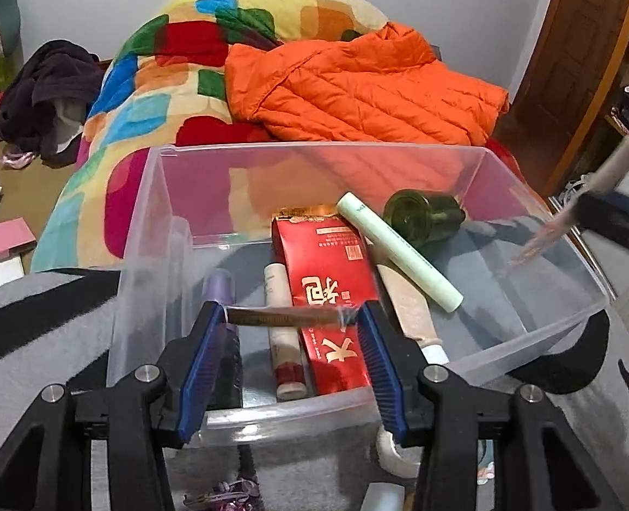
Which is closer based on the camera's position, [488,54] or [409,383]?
[409,383]

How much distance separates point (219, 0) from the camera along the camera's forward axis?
0.59 metres

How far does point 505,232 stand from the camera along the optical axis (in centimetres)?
23.4

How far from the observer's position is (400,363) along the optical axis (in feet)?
0.28

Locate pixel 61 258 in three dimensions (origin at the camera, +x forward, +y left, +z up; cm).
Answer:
(30.0, 28.6, -1.1)

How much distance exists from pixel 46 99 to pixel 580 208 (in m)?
0.88

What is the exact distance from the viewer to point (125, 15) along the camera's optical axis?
104.2 centimetres

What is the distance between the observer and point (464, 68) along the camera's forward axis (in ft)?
5.69

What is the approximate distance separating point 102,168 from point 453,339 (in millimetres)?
440

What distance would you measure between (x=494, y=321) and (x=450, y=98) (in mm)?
398

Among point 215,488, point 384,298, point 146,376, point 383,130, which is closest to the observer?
point 146,376

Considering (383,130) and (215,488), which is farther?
(383,130)

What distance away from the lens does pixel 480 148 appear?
0.783 ft

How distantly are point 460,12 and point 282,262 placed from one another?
6.615ft

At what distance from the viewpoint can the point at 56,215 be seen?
34.9 centimetres

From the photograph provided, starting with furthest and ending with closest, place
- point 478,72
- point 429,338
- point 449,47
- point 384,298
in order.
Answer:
1. point 478,72
2. point 449,47
3. point 384,298
4. point 429,338

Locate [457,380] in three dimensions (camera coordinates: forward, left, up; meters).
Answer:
(0.074, -0.036, -0.032)

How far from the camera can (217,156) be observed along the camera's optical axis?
191 mm

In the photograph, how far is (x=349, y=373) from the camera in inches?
6.86

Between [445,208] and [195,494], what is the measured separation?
9.19 inches

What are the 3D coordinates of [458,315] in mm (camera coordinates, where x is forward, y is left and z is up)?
(217, -101, -43)

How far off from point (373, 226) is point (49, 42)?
989 millimetres

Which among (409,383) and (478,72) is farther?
(478,72)
